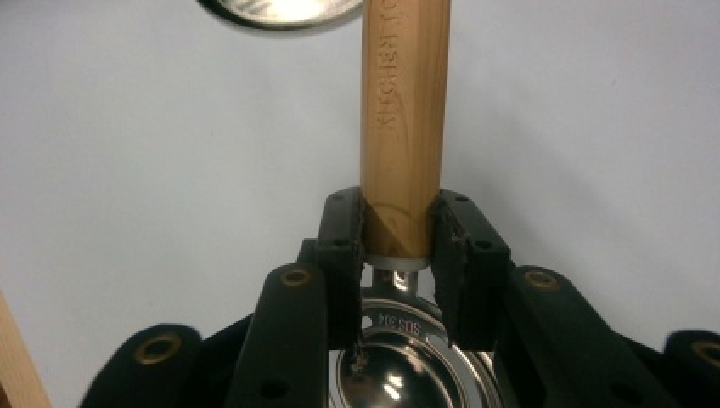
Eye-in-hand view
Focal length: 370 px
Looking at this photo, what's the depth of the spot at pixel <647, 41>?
20cm

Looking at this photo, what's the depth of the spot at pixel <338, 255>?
8cm

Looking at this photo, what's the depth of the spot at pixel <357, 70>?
21cm

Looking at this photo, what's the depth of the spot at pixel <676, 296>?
17cm

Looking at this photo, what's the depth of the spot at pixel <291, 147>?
20cm

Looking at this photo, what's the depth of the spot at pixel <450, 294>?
8cm

